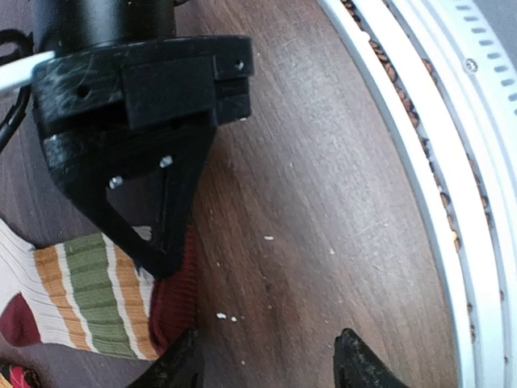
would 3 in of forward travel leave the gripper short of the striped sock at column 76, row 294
No.
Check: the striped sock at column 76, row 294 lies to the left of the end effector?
Yes.
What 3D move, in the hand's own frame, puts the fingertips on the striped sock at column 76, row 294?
Left: 5.1 in, down: 1.2 in, forward: 1.7 in.
